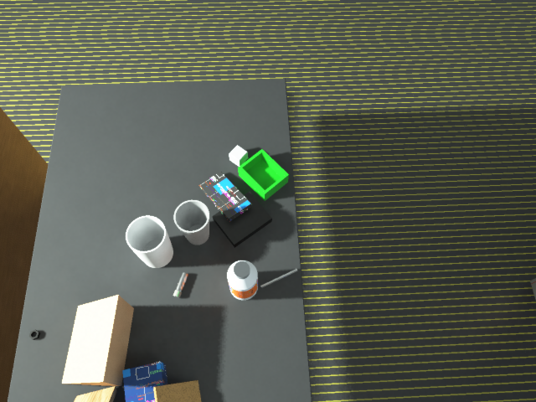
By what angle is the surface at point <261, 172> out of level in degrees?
0
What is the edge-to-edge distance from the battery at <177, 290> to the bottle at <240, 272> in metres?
0.086
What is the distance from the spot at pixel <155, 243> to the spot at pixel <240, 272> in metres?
0.239
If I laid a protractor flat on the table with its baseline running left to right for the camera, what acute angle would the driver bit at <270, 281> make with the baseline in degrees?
26
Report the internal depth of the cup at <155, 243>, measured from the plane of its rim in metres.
0.108
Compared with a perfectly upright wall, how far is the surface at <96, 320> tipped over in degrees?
45
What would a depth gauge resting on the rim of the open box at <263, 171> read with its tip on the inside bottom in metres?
0.030
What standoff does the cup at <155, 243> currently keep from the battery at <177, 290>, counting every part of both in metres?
0.038
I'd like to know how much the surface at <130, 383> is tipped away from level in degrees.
0
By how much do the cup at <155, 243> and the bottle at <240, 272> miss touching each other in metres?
0.129
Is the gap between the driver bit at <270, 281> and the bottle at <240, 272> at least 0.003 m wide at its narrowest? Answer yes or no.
yes
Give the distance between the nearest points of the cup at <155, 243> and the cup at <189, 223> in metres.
0.020
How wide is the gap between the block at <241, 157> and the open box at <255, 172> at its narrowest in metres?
0.013
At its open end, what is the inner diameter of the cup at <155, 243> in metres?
0.069
